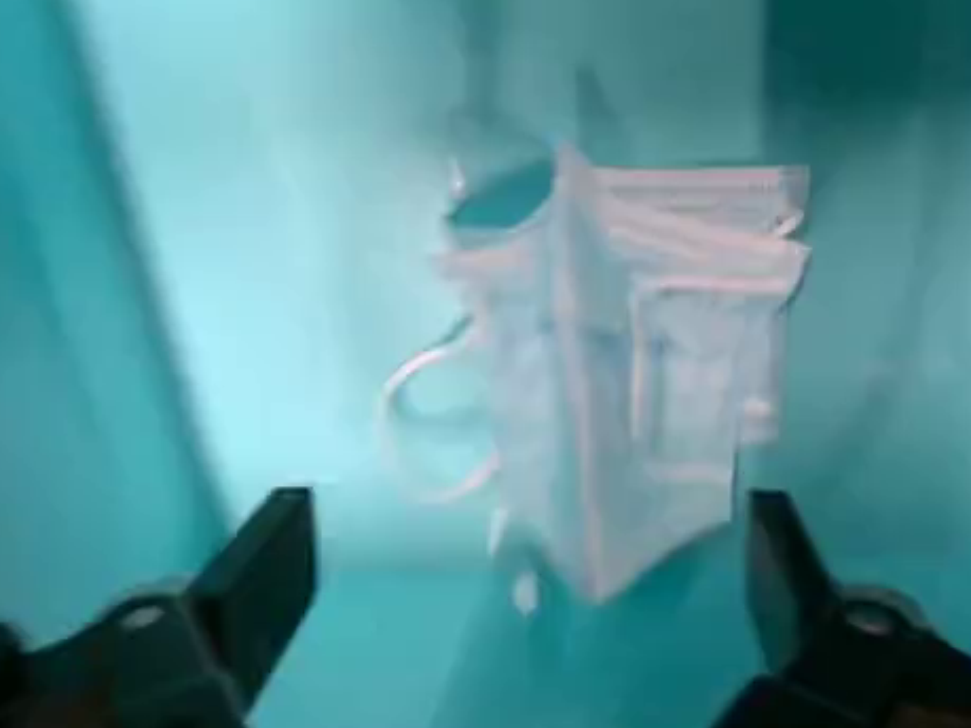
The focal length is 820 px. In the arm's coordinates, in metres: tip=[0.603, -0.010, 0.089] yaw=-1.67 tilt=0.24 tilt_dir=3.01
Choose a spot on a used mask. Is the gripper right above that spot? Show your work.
Used mask: pixel (608, 358)
Going straight down, the gripper lands at: (555, 327)
Error right in the picture: about 0.014 m
Error up in the picture: about -0.011 m
Picture right, in the arm's axes = (cos(yaw), sin(yaw)) = (cos(-1.67), sin(-1.67)) = (-0.099, -0.995)
Picture up, in the arm's axes = (-sin(yaw), cos(yaw)) = (0.995, -0.099)
Move = error right * picture right + error up * picture up = 0.014 * (-0.099, -0.995) + (-0.011) * (0.995, -0.099) = (-0.012, -0.013) m
Target = tip + move = (0.603, -0.010) + (-0.012, -0.013) = (0.591, -0.023) m
Length of the move = sqrt((-0.012)^2 + (-0.013)^2) = 0.018 m
Lined up (within 0.02 m)? 0.018 < 0.02, so yes
